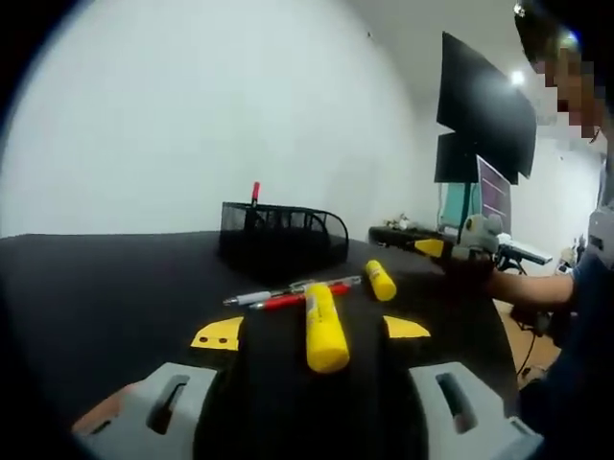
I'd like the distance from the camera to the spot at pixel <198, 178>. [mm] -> It's roughly 482 millimeters from the lens.
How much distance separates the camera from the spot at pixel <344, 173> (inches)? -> I'd say 39.1 inches.
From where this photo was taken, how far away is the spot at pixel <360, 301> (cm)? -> Close to 24.0 centimeters.
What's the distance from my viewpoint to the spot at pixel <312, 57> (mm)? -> Estimated at 666 millimeters.
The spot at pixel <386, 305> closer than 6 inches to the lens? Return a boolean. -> False
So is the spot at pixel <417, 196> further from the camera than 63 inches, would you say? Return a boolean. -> True
